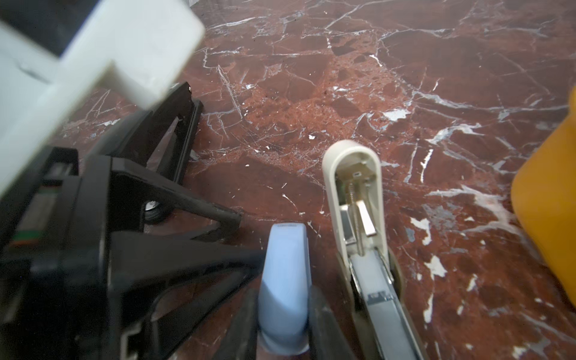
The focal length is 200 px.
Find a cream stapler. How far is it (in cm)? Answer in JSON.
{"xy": [355, 187], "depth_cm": 9.5}
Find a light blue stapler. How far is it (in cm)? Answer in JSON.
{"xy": [285, 264], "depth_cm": 10.2}
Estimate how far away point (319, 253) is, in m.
0.133
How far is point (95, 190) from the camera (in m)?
0.080
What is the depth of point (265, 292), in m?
0.094
